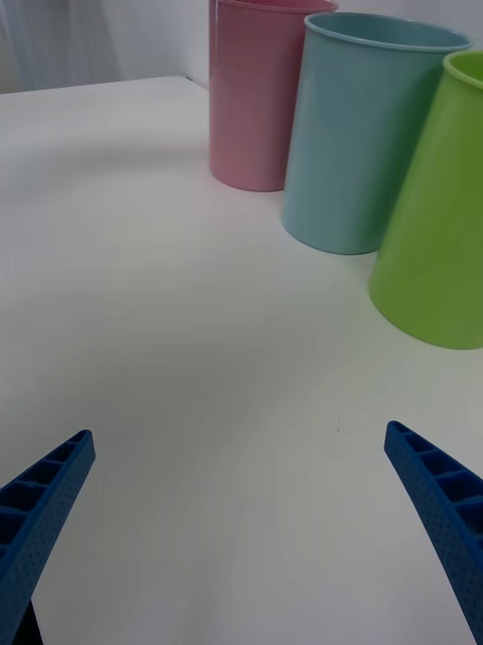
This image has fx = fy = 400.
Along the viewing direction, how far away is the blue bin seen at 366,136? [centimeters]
38.1 cm
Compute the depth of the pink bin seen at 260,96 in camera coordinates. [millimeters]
483 mm
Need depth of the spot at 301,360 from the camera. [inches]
14.4 in
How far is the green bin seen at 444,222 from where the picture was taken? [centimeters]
32.3 cm
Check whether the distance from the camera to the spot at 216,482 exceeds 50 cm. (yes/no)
no
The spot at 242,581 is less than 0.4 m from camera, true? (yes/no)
yes
